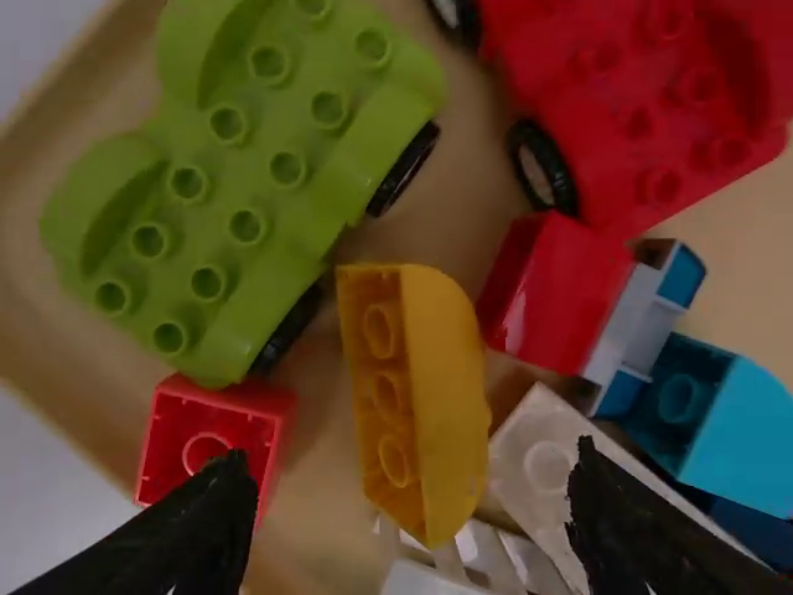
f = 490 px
Input: Distance between end-effector fingertips and the small red block at pixel (211, 441)? (Unit: cm)
Output: Close to 5.7 centimeters.
Input: From the wrist cam's point of view, where is the yellow curved block at pixel (428, 397) relative to the gripper's aim, horizontally and vertically? (Unit: cm)
Output: Move 0.4 centimeters right and 1.0 centimeters up to align with the yellow curved block at pixel (428, 397).
Input: How much reach is still needed along the approach axis to get level with the yellow curved block at pixel (428, 397)? (Unit: cm)
Output: About 1.3 centimeters, forward only.
